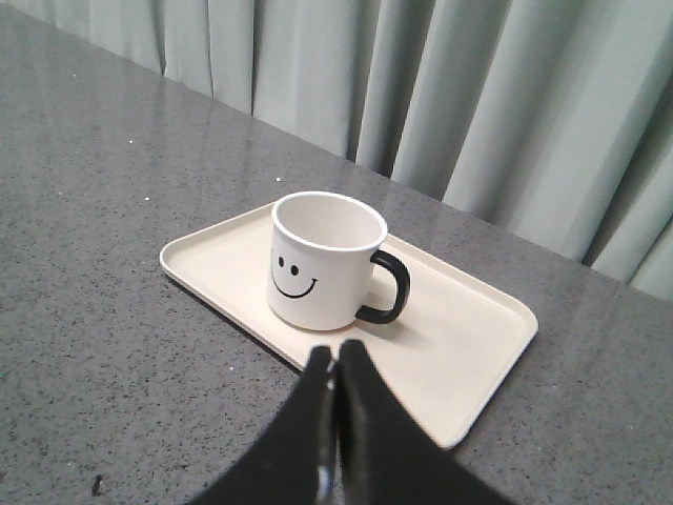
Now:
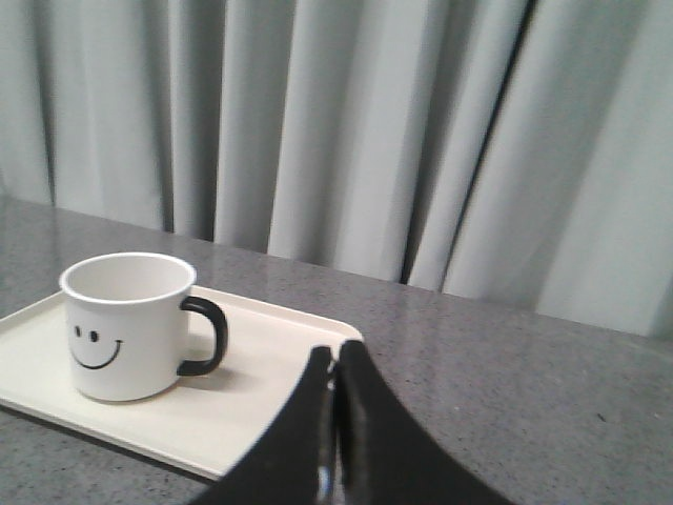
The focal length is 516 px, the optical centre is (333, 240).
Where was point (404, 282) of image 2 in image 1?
[588, 264]
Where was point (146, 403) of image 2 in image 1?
[327, 335]
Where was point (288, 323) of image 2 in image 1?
[459, 285]
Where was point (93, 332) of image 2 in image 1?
[294, 267]
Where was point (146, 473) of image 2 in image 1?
hidden
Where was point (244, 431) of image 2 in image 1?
[410, 389]
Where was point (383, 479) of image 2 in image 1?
on the gripper
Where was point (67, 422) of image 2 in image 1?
[263, 339]
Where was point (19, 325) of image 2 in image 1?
[224, 234]
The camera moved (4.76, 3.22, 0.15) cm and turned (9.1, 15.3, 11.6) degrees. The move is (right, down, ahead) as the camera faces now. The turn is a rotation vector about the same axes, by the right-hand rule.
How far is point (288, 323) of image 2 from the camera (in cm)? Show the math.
Same point in image 1: (459, 285)
Lens distortion: small
With the camera's turn undone = (459, 285) rotated by (-9.1, -15.3, -11.6) degrees = (335, 354)
Disparity in x = 335 - 288 = 47 px
Pixels from centre = 335 - 333 = 2 px
Depth = (focal length * move right - pixels from centre * move ahead) / disparity = (516 * 4.76 - 2 * 0.15) / 47 = (2456.16 - 0.3) / 47 = 2455.86 / 47 = 52.3 cm
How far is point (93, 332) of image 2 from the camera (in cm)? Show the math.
Same point in image 1: (294, 267)
Lens distortion: small
With the camera's turn undone = (294, 267) rotated by (-9.1, -15.3, -11.6) degrees = (163, 377)
Disparity in x = 163 - 93 = 70 px
Pixels from centre = 163 - 333 = -170 px
Depth = (focal length * move right - pixels from centre * move ahead) / disparity = (516 * 4.76 - (-170) * 0.15) / 70 = (2456.16 - (-25.5)) / 70 = 2481.66 / 70 = 35.5 cm
